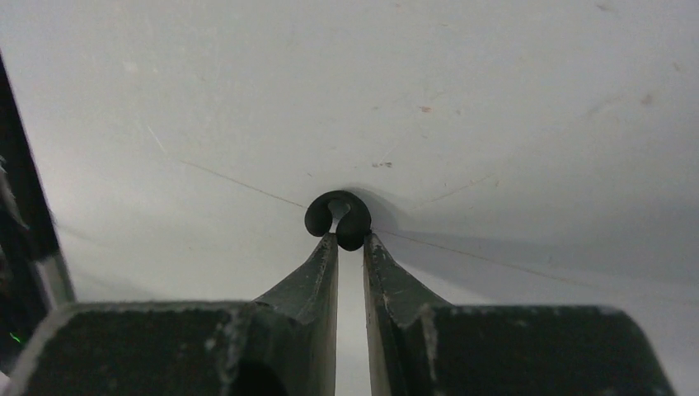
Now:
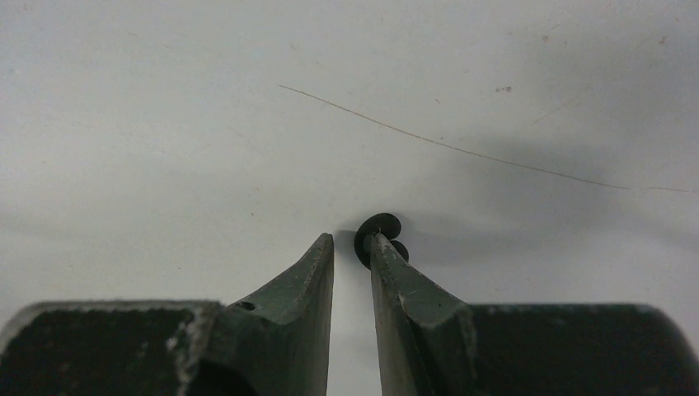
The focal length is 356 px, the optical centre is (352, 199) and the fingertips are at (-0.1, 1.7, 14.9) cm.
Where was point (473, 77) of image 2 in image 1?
[342, 153]
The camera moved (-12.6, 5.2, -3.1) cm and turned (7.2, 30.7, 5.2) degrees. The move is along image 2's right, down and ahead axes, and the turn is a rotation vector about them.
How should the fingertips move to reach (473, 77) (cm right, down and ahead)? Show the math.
Same point in image 1: (342, 153)
Lens distortion: small
With the camera's turn undone = (342, 153) rotated by (-7.2, -30.7, -5.2) degrees = (125, 206)
Parallax in x = 125 - 473 = -348 px
Pixels from centre = 125 - 352 = -227 px
Depth = (focal length × move right - pixels from centre × move ahead) / parallax = (356 × (-12.6) - (-227) × (-3.1)) / (-348) = (-4485.6 - 703.7) / (-348) = -5189.3 / (-348) = 14.9 cm
Right of the camera = (x - centre x) × depth / focal length = (473 - 352) × 14.9 / 356 = 5.1 cm
Down from the camera = (y - centre y) × depth / focal length = (77 - 199) × 14.9 / 356 = -5.1 cm
Offset = (right, down, depth) - fingertips = (5.1, -5.1, 14.9) - (-0.1, 1.7, 14.9) = (5.2, -6.8, 0.0) cm
Between the fingers? no
